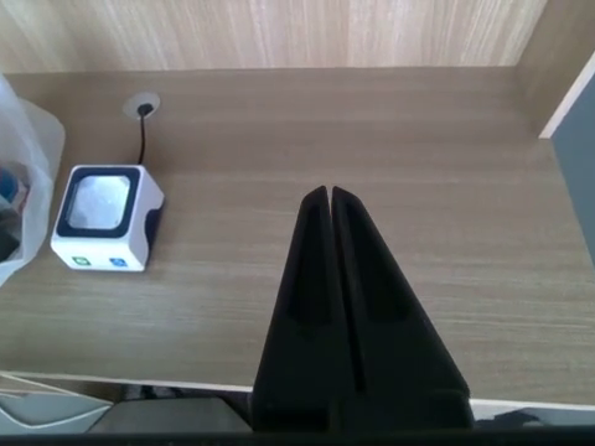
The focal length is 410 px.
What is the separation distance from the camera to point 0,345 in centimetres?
44.4

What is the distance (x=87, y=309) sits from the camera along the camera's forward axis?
1.510ft

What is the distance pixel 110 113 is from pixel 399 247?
0.477 meters

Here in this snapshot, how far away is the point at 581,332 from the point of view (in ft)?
1.379

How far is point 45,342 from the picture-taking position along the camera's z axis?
44.3cm

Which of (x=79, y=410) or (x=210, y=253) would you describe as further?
(x=79, y=410)

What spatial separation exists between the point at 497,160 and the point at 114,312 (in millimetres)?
513

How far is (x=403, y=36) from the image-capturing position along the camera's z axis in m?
0.585

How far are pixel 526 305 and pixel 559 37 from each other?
1.086 ft

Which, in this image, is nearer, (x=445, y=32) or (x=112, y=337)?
(x=112, y=337)

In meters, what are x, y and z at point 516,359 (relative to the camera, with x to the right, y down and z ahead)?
(0.222, 0.139, 0.410)

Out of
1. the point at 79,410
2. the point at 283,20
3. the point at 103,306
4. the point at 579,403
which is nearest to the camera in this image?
the point at 579,403

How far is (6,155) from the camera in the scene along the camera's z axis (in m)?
0.537

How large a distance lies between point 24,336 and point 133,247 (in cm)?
16.1

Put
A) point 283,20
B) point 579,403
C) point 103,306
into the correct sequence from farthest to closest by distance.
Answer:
point 283,20 > point 103,306 > point 579,403

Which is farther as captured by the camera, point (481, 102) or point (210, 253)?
point (481, 102)

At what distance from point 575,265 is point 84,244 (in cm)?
55.1

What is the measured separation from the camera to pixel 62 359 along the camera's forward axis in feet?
1.419

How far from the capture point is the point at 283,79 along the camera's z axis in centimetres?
63.5

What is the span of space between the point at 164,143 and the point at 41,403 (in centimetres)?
93.3

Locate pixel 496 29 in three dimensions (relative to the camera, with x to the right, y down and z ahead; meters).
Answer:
(0.279, -0.273, 0.564)

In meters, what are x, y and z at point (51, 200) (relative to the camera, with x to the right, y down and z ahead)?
(-0.334, -0.031, 0.541)

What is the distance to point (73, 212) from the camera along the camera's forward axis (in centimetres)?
45.6
